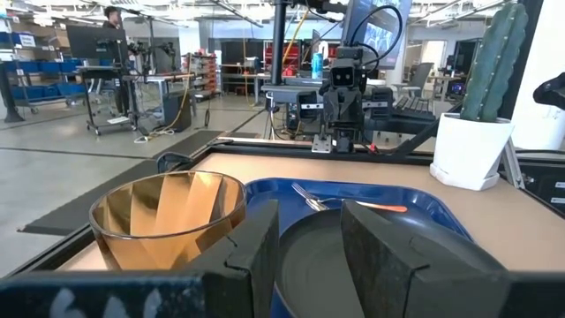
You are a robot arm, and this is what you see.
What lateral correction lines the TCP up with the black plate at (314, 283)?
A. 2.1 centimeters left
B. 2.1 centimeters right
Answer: B
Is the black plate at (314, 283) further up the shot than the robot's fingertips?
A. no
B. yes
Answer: A
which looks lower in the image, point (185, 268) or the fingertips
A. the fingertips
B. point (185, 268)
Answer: B
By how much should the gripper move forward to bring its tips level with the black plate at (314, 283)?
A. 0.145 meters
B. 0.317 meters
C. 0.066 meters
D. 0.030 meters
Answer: A
